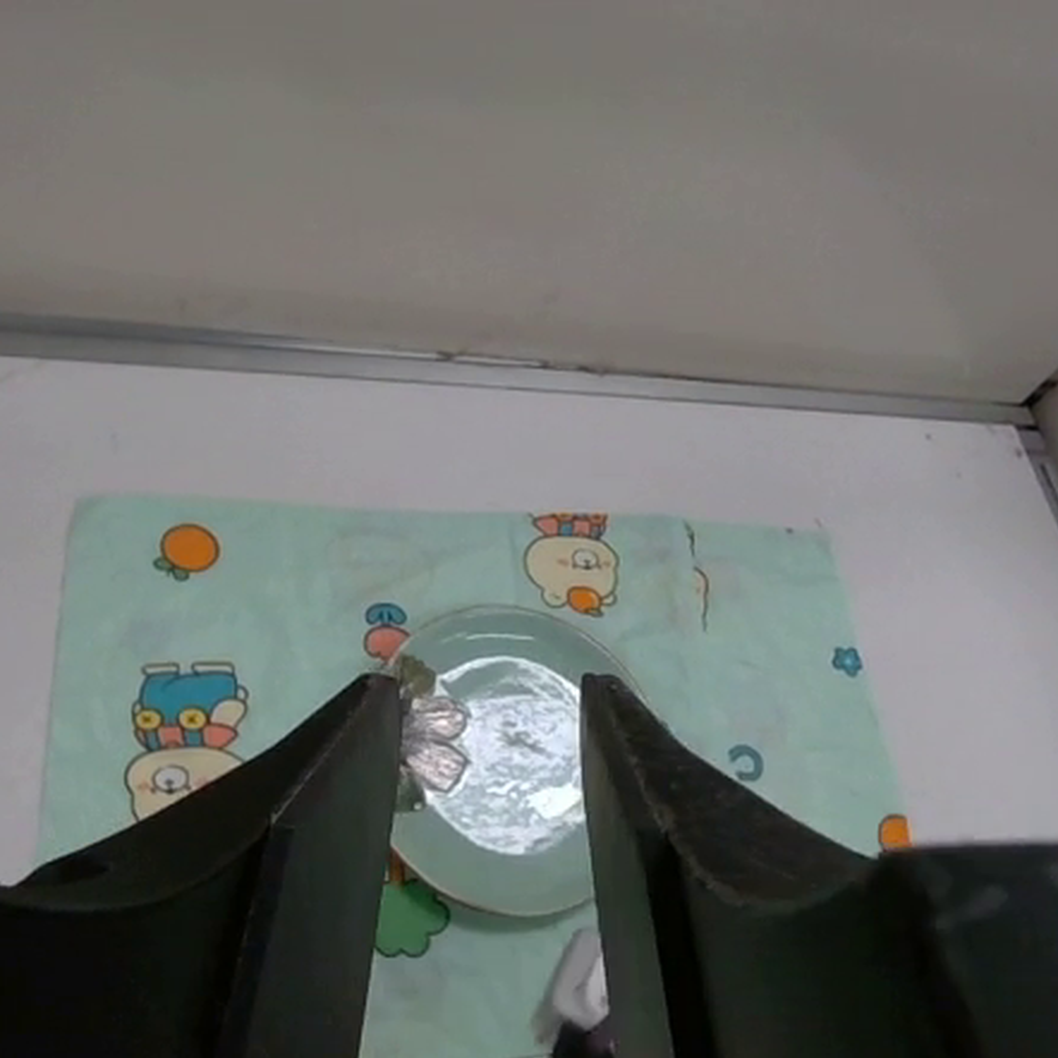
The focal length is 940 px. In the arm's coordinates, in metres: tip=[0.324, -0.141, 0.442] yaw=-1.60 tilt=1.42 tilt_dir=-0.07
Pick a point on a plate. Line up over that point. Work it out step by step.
Plate: pixel (501, 843)
Spot straight below the gripper: (287, 1001)
Error right in the image ≈ 0.117 m
Error up in the image ≈ 0.093 m
Image right, in the arm's axes = (cos(yaw), sin(yaw)) = (cos(-1.60), sin(-1.60)) = (-0.029, -1.000)
Image up, in the arm's axes = (-sin(yaw), cos(yaw)) = (1.000, -0.029)
Move = error right × image right + error up × image up = 0.117 × (-0.029, -1.000) + 0.093 × (1.000, -0.029) = (0.090, -0.120) m
Goal = tip + move = (0.324, -0.141) + (0.090, -0.120) = (0.414, -0.261) m
Distance to move = √(0.090² + (-0.120)²) = 0.150 m
Lined up already (within 0.02 m)? 0.150 ≥ 0.02, so no
